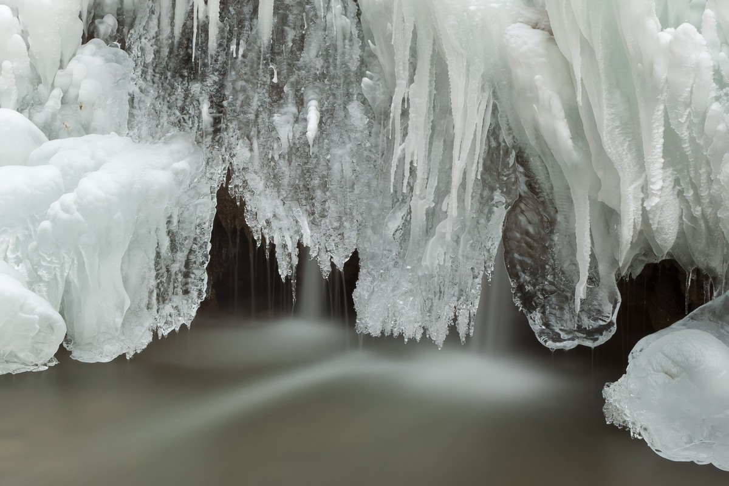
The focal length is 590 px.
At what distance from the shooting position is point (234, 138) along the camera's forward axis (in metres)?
3.65

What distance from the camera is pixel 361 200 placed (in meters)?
3.57

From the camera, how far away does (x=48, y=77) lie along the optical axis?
11.9 feet

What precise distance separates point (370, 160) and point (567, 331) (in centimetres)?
148

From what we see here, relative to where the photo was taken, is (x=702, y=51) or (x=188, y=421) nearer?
(x=702, y=51)

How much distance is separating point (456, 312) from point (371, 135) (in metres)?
1.17

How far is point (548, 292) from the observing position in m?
3.16

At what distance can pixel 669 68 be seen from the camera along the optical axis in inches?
87.6

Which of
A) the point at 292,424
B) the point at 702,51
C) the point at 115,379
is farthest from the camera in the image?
the point at 115,379

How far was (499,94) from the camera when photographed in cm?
279

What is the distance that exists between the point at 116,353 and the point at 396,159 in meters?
1.91

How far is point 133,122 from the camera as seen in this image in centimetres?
373

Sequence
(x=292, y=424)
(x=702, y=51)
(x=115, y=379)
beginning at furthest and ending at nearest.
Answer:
1. (x=115, y=379)
2. (x=292, y=424)
3. (x=702, y=51)

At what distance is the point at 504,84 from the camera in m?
2.75

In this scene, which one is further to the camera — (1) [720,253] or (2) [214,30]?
(2) [214,30]

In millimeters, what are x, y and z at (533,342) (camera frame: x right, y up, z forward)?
(1180, -700, 4109)

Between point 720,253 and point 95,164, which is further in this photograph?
point 95,164

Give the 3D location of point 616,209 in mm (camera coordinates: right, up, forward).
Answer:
(1125, 151, 2621)

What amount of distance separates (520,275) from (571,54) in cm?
127

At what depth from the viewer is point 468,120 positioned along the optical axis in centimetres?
270

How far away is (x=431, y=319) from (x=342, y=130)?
4.09 ft

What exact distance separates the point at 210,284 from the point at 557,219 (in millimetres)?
3355

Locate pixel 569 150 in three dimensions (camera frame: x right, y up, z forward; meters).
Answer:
(0.89, 0.40, 2.55)
